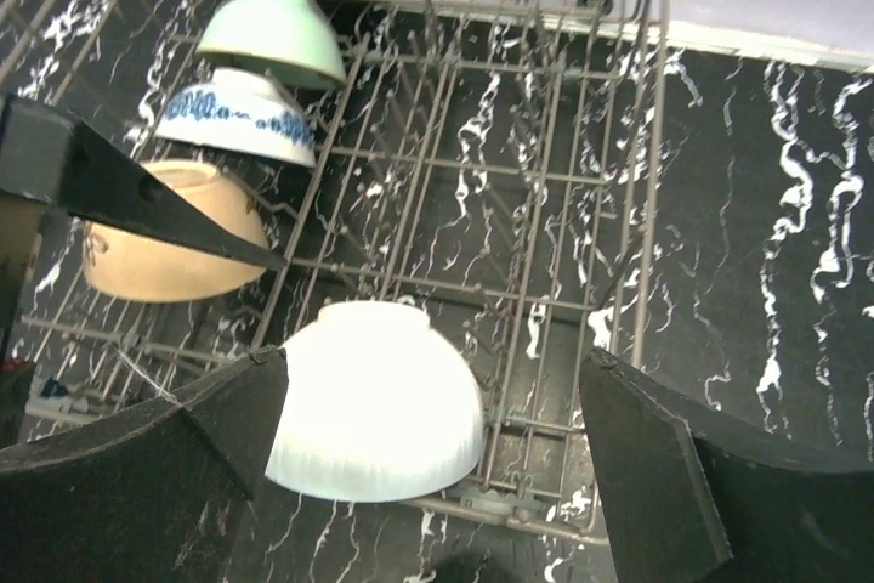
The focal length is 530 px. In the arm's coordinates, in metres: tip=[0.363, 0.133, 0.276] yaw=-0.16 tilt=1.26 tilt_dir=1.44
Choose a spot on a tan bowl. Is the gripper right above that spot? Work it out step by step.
Tan bowl: at (143, 270)
Where the gripper would land: (457, 413)
Error right in the image ≈ -0.188 m
Error up in the image ≈ 0.093 m
Image right, in the arm's axes = (cos(yaw), sin(yaw)) = (cos(-0.16), sin(-0.16)) = (0.987, -0.159)
Image up, in the arm's axes = (-sin(yaw), cos(yaw)) = (0.159, 0.987)
Move = error right · image right + error up · image up = -0.188 · (0.987, -0.159) + 0.093 · (0.159, 0.987) = (-0.171, 0.122) m
New position = tip + move = (0.363, 0.133) + (-0.171, 0.122) = (0.192, 0.255) m
Length of the move = √((-0.171)² + 0.122²) = 0.210 m
Lined up (within 0.02 m)? 0.210 ≥ 0.02, so no
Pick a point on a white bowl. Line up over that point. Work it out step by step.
White bowl: at (232, 114)
Where the gripper would land: (457, 413)
Error right in the image ≈ -0.155 m
Error up in the image ≈ 0.212 m
Image right, in the arm's axes = (cos(yaw), sin(yaw)) = (cos(-0.16), sin(-0.16)) = (0.987, -0.159)
Image up, in the arm's axes = (-sin(yaw), cos(yaw)) = (0.159, 0.987)
Move = error right · image right + error up · image up = -0.155 · (0.987, -0.159) + 0.212 · (0.159, 0.987) = (-0.119, 0.234) m
New position = tip + move = (0.363, 0.133) + (-0.119, 0.234) = (0.244, 0.367) m
Length of the move = √((-0.119)² + 0.234²) = 0.263 m
Lined up before moving (within 0.02 m)? 0.263 ≥ 0.02, so no
